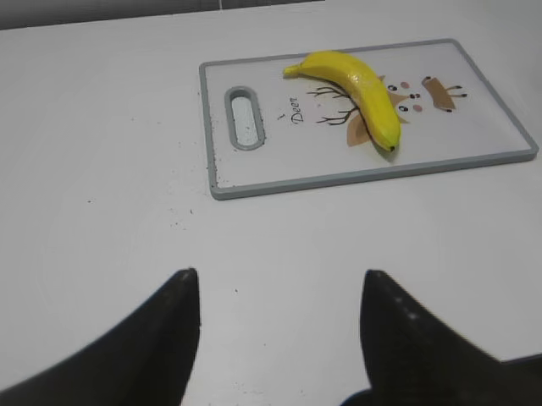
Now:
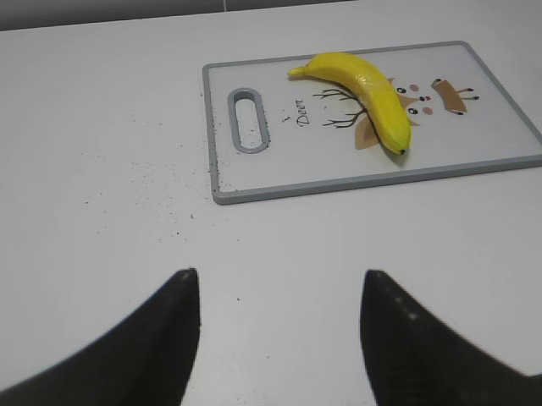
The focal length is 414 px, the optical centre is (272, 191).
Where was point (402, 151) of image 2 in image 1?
[392, 148]
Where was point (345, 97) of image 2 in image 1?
[337, 95]
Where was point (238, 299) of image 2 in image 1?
[235, 289]
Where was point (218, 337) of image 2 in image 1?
[217, 327]
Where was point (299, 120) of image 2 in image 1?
[293, 118]
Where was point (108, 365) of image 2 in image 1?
on the gripper
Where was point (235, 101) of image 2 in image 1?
[232, 99]
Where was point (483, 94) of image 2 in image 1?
[471, 91]
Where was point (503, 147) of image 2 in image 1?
[490, 143]
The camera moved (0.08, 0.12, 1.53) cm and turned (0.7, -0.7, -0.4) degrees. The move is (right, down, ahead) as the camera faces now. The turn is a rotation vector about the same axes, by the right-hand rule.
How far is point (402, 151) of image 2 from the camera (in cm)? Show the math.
Same point in image 1: (392, 148)
Lens distortion: small
Corrected for the turn = (392, 148) rotated by (-0.7, 0.7, 0.4) degrees = (398, 154)
Parallax in x = 398 − 402 = -4 px, too small to triangulate
Depth by eye ≈ 42.2 cm
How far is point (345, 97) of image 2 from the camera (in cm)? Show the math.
Same point in image 1: (337, 95)
Lens distortion: small
Corrected for the turn = (337, 95) rotated by (-0.7, 0.7, 0.4) degrees = (343, 101)
Parallax in y = 101 − 97 = 4 px, too small to triangulate
Depth by eye ≈ 49.9 cm
